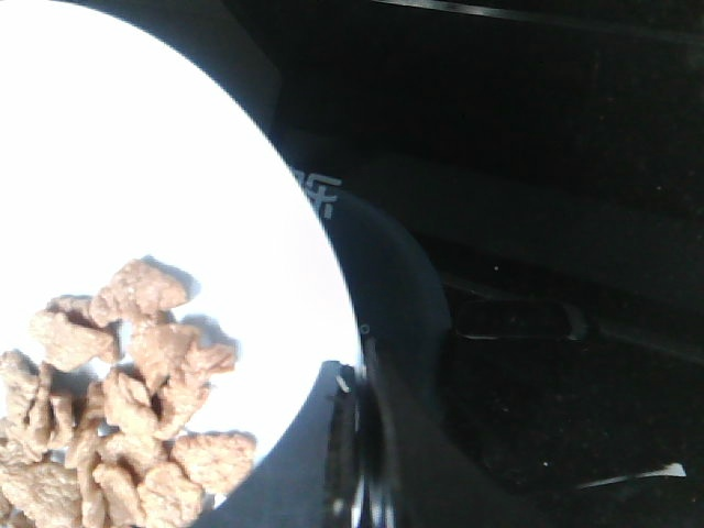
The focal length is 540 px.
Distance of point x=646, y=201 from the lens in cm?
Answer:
16.9 cm
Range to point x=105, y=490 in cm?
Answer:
13.9 cm
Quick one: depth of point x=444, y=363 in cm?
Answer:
16.4 cm
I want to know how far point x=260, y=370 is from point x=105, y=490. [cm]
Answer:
5.2 cm
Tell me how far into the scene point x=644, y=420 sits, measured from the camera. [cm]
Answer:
16.1 cm
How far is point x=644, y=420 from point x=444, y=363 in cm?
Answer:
6.0 cm
